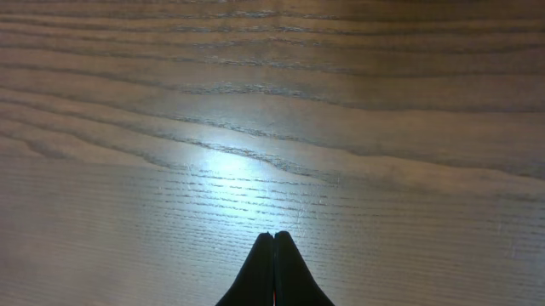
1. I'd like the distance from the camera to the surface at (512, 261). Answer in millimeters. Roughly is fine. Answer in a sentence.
Seen from the camera, the surface at (512, 261) lies at a depth of 161 mm.
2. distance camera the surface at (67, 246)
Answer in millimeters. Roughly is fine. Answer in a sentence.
From where the picture was taken, the surface at (67, 246) is about 231 mm away.
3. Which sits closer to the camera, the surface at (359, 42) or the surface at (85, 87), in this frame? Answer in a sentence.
Weighing the surface at (359, 42) against the surface at (85, 87) for camera distance, the nearer is the surface at (359, 42).
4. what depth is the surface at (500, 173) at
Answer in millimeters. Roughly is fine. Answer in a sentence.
In camera coordinates, the surface at (500, 173) has a depth of 143 mm.
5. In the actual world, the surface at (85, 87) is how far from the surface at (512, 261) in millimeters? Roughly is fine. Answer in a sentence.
As the crow flies, the surface at (85, 87) to the surface at (512, 261) is 276 mm.
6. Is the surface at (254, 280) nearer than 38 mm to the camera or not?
no
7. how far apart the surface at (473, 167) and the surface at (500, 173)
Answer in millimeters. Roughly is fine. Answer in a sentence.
In the real scene, the surface at (473, 167) and the surface at (500, 173) are separated by 14 mm, point to point.
